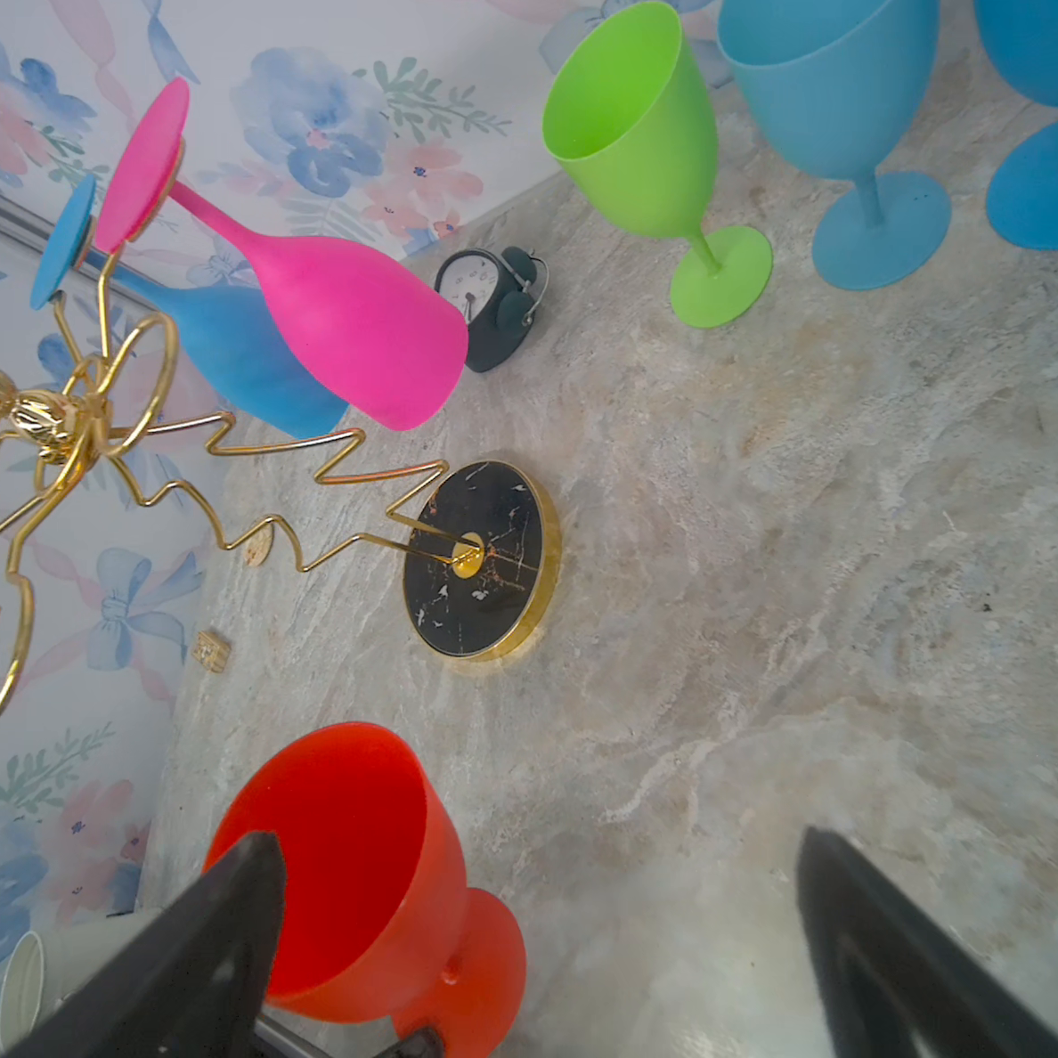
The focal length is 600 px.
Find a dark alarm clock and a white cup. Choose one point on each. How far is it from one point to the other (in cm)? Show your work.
Dark alarm clock: at (487, 284), depth ≈ 51.2 cm
White cup: at (53, 963), depth ≈ 54.7 cm
Gap in the image plane ≈ 69.5 cm
Depth gap = 54.7 - 51.2 = 3.5 cm
Straight-line distance = sqrt(gap in the image plane^2 + depth gap^2) = sqrt(69.5^2 + 3.5^2) = 69.6 cm
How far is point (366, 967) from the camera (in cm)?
19.1
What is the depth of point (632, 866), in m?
0.366
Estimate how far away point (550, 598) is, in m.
0.450
